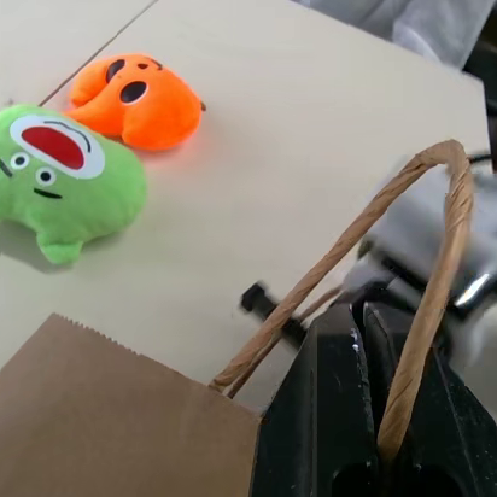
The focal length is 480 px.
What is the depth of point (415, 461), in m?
0.06
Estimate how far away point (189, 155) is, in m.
0.36
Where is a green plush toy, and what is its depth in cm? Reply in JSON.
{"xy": [40, 171], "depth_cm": 24.8}
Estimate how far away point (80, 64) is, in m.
0.38
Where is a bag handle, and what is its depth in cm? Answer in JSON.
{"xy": [452, 151], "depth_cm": 8.3}
